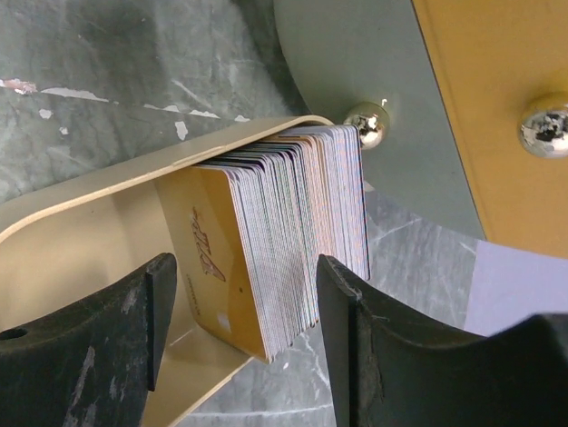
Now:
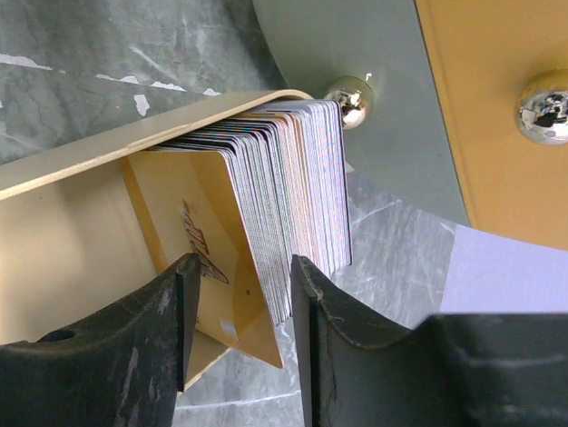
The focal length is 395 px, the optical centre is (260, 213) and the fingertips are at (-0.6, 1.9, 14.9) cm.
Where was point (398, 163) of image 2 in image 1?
[414, 181]
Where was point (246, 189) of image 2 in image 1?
[272, 200]
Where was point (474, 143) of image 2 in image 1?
[484, 159]
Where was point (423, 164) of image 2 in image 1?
[438, 181]
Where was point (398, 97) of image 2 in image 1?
[412, 119]
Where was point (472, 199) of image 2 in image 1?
[485, 212]
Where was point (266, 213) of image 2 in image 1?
[291, 223]
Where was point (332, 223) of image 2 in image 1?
[353, 234]
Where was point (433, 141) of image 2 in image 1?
[446, 158]
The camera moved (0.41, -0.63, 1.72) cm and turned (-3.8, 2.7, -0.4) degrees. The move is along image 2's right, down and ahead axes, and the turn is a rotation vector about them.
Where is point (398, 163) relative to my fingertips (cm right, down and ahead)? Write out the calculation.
Match in image 1: (414, 181)
Lens distortion: small
Without the rotation = (414, 181) rotated by (3.8, -2.7, 0.4) degrees = (394, 156)
Shift in y = 156 - 163 = -7 px, too small to triangulate
Depth by eye ~ 20.8 cm
Right of the camera = (x - centre x) * depth / focal length = (398 - 260) * 20.8 / 395 = 7.3 cm
Down from the camera = (y - centre y) * depth / focal length = (163 - 213) * 20.8 / 395 = -2.6 cm
From the fingertips = (right, down, depth) - fingertips = (7.3, -2.6, 20.8) - (-0.6, 1.9, 14.9) = (7.9, -4.5, 5.9) cm
If I closed now, would that point be between the fingertips? no
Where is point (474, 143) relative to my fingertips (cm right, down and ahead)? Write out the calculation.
Match in image 1: (484, 159)
Lens distortion: small
Without the rotation = (484, 159) rotated by (3.8, -2.7, 0.4) degrees = (463, 135)
Shift in x = 463 - 474 = -11 px
Pixels from centre = 463 - 260 = 203 px
Depth = (focal length * move right - pixels from centre * move ahead) / shift = (395 * 0.41 - 203 * 1.72) / (-11) = (161.95 - 349.16) / (-11) = -187.21 / (-11) = 17.0 cm
Right of the camera = (x - centre x) * depth / focal length = (474 - 260) * 17.0 / 395 = 9.2 cm
Down from the camera = (y - centre y) * depth / focal length = (143 - 213) * 17.0 / 395 = -3.0 cm
From the fingertips = (right, down, depth) - fingertips = (9.2, -3.0, 17.0) - (-0.6, 1.9, 14.9) = (9.8, -4.9, 2.1) cm
If I closed now, would that point be between the fingertips? no
